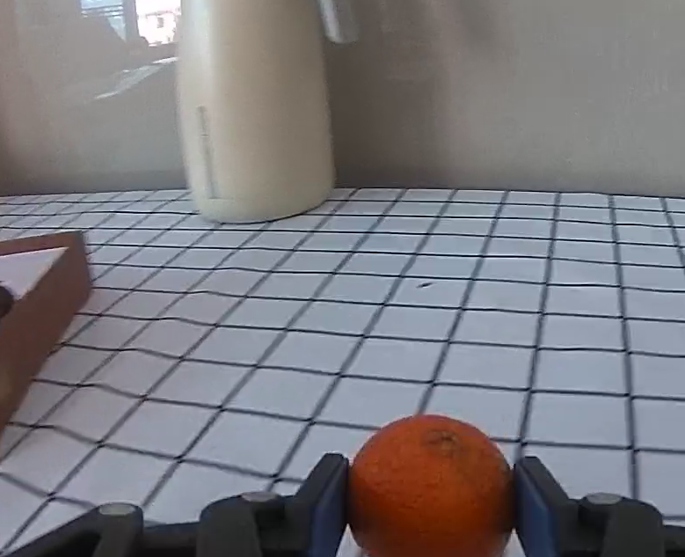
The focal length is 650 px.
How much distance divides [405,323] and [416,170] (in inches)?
12.28

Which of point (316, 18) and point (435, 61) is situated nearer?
point (316, 18)

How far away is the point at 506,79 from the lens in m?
0.59

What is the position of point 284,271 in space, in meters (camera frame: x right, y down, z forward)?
(-0.042, -0.005, 0.473)

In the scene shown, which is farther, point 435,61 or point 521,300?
point 435,61

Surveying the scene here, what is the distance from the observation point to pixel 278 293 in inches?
17.27

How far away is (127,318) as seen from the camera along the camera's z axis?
429 millimetres

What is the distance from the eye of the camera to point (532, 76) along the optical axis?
1.916ft

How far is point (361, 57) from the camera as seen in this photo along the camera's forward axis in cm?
63.4

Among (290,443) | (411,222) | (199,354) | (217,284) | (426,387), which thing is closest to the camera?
(290,443)

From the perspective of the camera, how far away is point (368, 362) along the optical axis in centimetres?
34.4

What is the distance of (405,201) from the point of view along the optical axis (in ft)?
1.95

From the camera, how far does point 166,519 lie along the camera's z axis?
246 millimetres

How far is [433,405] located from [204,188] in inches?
13.85

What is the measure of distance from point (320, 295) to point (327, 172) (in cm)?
20.3

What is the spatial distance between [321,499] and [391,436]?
3.0cm

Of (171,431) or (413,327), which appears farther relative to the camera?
(413,327)

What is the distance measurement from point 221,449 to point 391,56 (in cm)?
45.8

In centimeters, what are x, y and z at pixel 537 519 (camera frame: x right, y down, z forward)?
(3.3, 4.1, 10.3)

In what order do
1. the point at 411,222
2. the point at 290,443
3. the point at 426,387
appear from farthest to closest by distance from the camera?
the point at 411,222
the point at 426,387
the point at 290,443

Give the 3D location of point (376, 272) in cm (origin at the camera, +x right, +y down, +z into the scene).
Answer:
(2.4, -0.4, 45.6)

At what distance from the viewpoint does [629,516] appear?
3.28 inches
